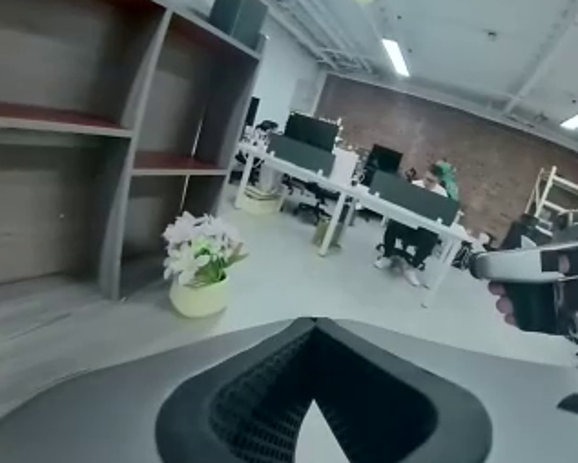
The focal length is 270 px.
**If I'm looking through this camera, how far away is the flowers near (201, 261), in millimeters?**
510 millimeters.

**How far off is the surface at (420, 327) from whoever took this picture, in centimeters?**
210.3 centimeters.

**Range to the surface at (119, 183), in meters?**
0.437 meters.

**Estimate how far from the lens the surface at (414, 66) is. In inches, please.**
149.8 inches.

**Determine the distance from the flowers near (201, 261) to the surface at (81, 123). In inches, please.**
12.1 inches.

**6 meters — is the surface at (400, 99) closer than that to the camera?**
Yes.

